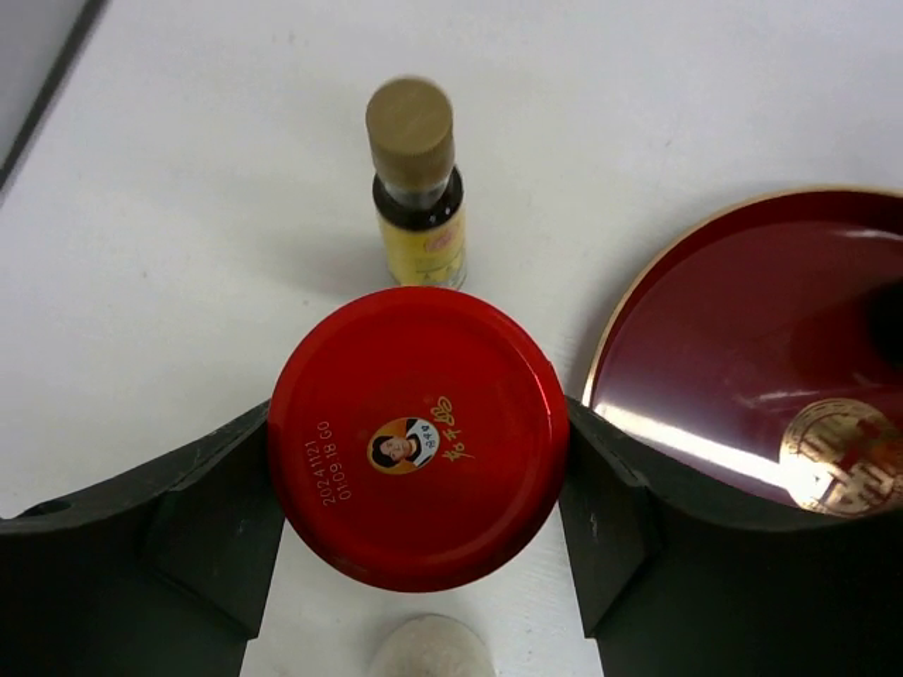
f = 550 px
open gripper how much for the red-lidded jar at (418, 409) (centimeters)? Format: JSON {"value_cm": 6.4}
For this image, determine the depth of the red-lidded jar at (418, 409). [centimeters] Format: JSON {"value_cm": 11.9}
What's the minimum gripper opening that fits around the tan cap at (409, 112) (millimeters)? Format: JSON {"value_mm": 26}
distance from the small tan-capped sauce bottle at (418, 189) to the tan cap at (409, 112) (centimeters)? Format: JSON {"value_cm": 2.7}
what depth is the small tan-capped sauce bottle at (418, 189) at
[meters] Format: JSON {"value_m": 0.193}
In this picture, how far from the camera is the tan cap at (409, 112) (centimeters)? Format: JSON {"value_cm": 17.4}
